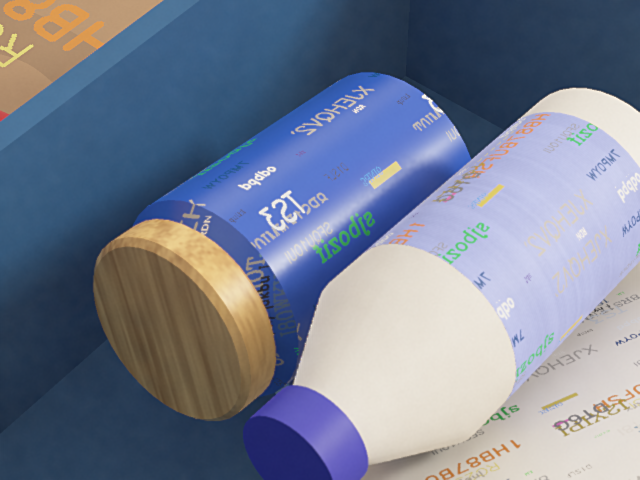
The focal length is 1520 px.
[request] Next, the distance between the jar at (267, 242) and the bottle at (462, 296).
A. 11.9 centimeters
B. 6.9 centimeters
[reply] B. 6.9 centimeters
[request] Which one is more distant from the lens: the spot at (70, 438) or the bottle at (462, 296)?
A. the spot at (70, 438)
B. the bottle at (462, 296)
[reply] A. the spot at (70, 438)
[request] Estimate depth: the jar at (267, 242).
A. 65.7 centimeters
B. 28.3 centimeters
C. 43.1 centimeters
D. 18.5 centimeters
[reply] C. 43.1 centimeters
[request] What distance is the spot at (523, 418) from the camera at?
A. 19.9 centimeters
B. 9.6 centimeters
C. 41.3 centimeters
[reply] C. 41.3 centimeters
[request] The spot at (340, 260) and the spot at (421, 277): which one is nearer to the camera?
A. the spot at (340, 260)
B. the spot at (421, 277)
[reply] B. the spot at (421, 277)
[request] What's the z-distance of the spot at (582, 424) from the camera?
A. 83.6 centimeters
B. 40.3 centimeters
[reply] B. 40.3 centimeters
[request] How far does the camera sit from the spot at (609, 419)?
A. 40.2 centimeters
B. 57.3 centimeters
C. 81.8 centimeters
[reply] A. 40.2 centimeters
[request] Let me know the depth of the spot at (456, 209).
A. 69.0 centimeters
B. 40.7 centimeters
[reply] B. 40.7 centimeters
